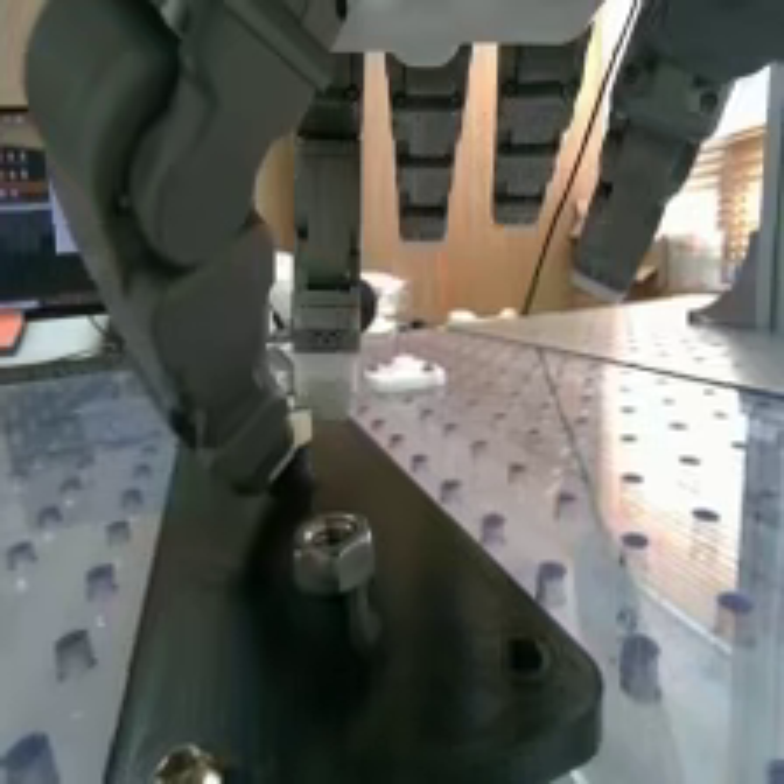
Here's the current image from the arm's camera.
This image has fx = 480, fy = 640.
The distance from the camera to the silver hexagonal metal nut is 2.9 inches.
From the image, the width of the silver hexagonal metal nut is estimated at 0.5 inches.
